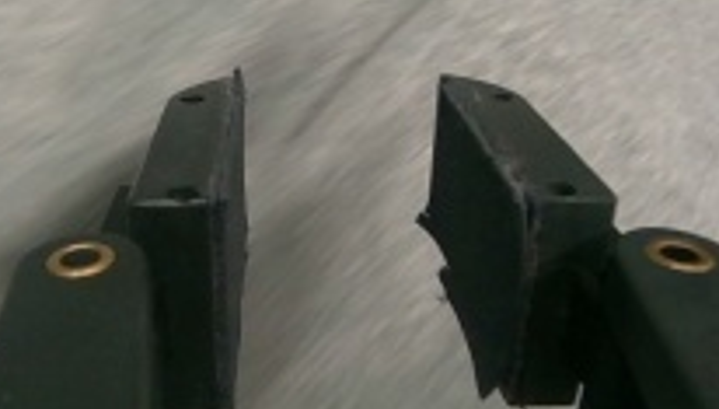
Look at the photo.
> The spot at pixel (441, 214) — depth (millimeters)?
The spot at pixel (441, 214) sits about 118 millimeters away.
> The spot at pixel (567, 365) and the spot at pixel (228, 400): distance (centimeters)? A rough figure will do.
It's about 4 centimeters.
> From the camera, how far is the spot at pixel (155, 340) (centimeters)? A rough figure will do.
It's roughly 7 centimeters from the lens.
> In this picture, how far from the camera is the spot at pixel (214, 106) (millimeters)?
It's 106 millimeters away.
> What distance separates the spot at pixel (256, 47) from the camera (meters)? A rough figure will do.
Depth: 0.18 meters.
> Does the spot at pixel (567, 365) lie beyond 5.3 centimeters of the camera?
yes
